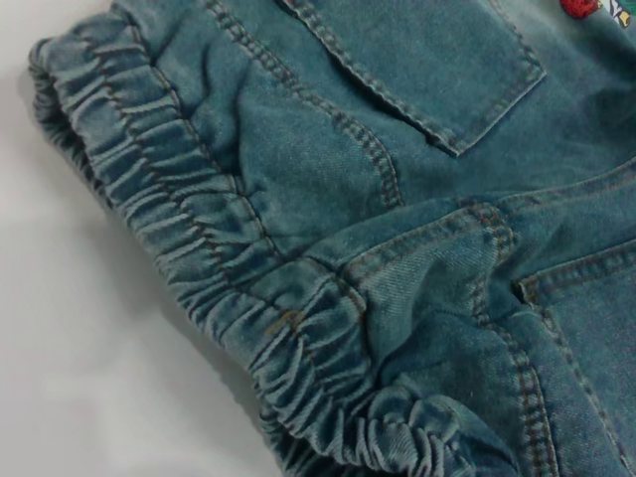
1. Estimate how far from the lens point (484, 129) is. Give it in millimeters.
Its depth is about 349 mm.
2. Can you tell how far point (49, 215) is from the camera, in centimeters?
That's 29.0 cm.
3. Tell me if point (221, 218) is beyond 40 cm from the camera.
no
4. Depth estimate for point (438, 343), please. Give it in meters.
0.288 m from the camera.
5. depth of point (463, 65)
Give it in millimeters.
It's roughly 364 mm from the lens.
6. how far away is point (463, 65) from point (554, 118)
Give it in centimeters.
Roughly 6.7 cm in a straight line.
